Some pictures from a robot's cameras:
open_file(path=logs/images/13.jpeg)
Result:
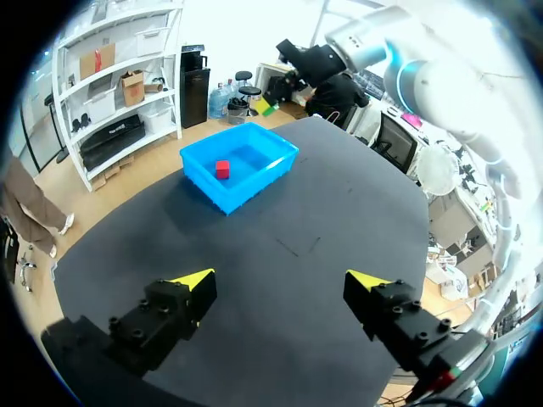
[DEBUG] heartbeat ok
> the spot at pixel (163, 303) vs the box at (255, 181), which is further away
The box at (255, 181).
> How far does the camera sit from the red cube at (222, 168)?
36.5 cm.
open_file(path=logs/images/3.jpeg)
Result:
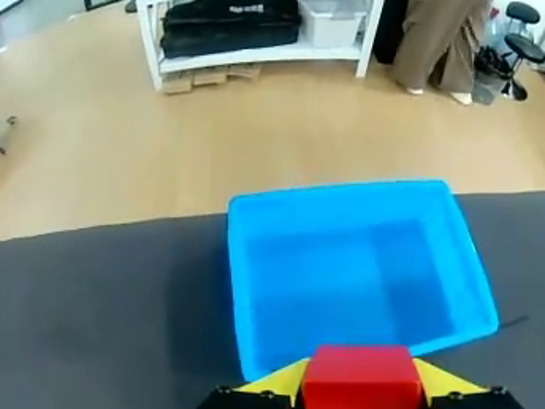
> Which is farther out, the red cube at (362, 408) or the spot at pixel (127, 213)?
The spot at pixel (127, 213).
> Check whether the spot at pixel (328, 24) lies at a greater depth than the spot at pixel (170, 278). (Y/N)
Y.
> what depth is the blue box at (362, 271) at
33.7 cm.
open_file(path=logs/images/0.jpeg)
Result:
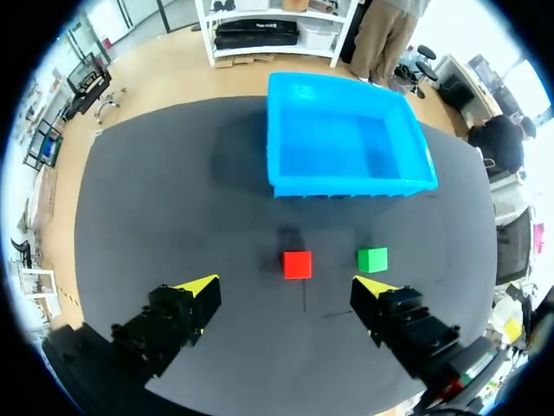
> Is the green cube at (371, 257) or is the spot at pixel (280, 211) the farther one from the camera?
The spot at pixel (280, 211).
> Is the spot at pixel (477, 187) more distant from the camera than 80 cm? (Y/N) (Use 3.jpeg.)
Y.
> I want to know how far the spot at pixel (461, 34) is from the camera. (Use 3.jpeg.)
129.9 cm.
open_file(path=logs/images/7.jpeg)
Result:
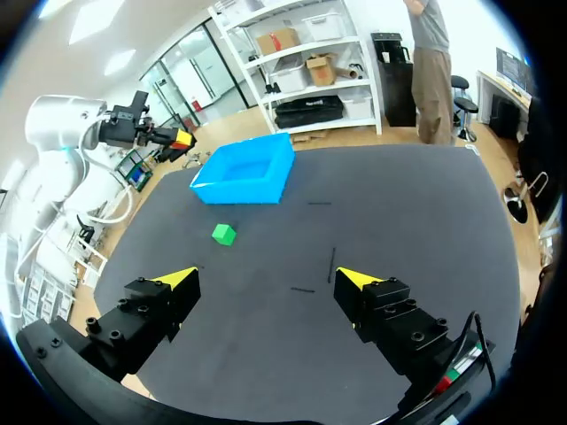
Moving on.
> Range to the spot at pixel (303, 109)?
169.0 cm.
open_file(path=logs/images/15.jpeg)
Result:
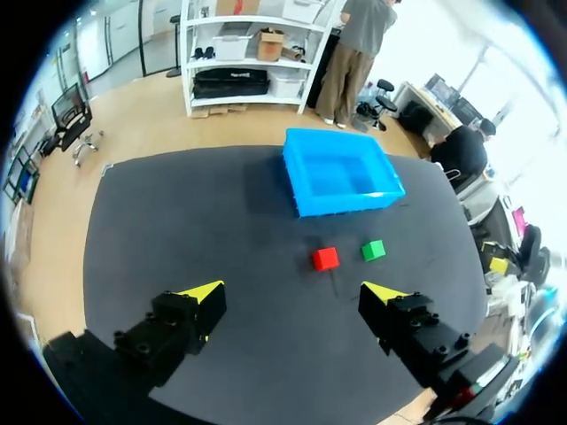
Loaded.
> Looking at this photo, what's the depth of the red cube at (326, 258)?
28.0 cm.
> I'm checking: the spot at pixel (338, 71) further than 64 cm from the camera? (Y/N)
Y.
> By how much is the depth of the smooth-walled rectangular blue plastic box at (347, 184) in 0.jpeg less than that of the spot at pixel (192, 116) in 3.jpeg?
136.9 cm.
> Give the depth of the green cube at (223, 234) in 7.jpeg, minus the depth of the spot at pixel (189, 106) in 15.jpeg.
-92.9 cm.
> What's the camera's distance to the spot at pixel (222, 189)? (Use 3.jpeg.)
130.8 cm.
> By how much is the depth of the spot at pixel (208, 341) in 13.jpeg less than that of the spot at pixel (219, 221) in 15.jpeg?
10.4 cm.
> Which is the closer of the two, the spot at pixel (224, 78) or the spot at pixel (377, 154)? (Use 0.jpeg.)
The spot at pixel (377, 154).
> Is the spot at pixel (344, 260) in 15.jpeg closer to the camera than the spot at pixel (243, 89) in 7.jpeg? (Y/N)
Y.
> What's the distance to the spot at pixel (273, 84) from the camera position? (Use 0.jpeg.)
18.7 cm.
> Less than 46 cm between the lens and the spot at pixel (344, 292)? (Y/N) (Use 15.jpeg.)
Y.
